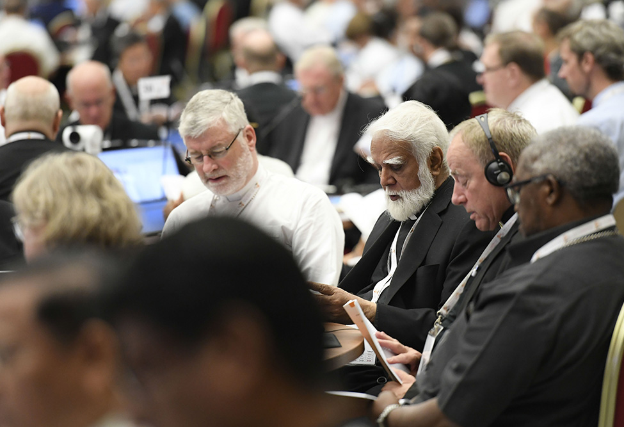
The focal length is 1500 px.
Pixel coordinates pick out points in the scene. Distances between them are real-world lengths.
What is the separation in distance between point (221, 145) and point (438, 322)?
182 cm

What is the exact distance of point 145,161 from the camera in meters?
9.00

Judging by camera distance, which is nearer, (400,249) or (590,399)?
(590,399)

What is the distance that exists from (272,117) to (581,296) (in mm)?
9027

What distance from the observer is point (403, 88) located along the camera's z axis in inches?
625

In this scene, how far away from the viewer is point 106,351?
8.41ft

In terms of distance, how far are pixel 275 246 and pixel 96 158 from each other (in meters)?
2.81

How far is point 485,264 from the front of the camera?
16.2 ft

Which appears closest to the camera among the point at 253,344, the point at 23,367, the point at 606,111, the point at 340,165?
the point at 253,344

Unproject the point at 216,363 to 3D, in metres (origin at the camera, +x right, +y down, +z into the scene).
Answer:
(-0.12, 0.19, 1.89)

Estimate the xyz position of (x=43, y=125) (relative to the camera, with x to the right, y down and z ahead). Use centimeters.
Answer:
(-144, -47, 806)

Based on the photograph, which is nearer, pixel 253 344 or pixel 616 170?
pixel 253 344

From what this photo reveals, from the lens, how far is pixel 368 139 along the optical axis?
9335mm

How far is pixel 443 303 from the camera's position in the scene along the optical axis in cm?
565

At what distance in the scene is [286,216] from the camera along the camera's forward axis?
21.6ft

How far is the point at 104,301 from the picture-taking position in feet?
8.13

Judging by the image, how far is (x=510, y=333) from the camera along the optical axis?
382cm

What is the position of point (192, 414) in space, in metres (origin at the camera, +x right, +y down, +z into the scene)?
(-0.15, 0.26, 1.91)

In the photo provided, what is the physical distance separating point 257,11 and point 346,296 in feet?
57.1

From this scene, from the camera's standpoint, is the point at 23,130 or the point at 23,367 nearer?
the point at 23,367

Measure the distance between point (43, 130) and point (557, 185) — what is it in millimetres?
4451

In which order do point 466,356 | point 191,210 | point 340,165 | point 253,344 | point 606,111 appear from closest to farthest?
1. point 253,344
2. point 466,356
3. point 191,210
4. point 606,111
5. point 340,165

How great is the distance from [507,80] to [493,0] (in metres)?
11.9
